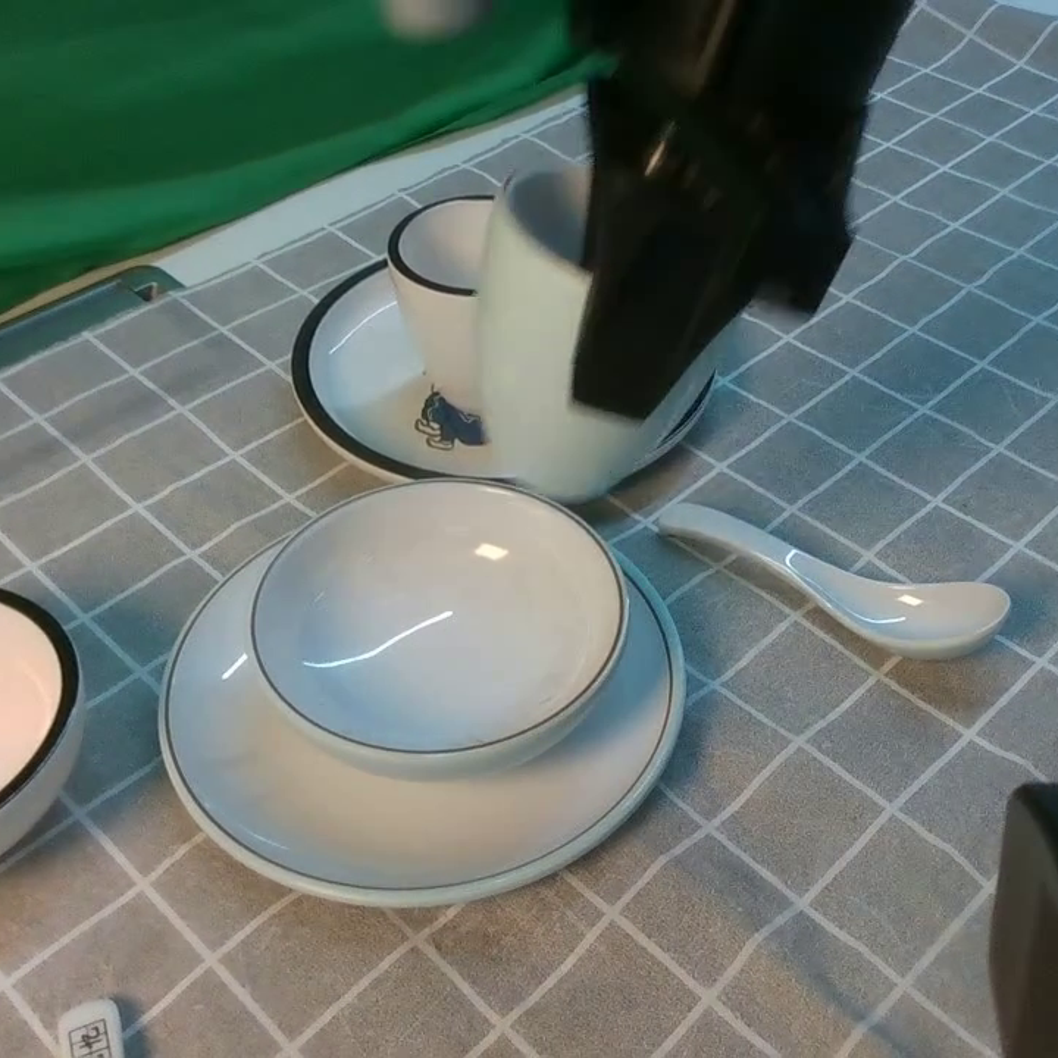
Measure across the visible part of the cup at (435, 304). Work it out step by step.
True size: about 7.8 cm
Edges: (431, 382), (441, 200)
Size in pixels = sqrt((441 - 431)^2 + (382 - 200)^2) = 182 px
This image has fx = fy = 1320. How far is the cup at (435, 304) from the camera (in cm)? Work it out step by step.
Depth = focal length * true size / size in pixels = 1320 * 7.8 / 182 = 56.6 cm
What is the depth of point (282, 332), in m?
0.640
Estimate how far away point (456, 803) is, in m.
0.438
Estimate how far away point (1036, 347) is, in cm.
64.1
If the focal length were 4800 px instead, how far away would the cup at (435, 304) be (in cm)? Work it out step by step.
Depth = focal length * true size / size in pixels = 4800 * 7.8 / 182 = 205.7 cm
